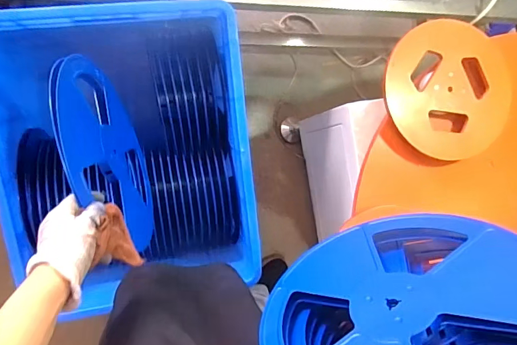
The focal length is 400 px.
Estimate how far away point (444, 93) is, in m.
0.788
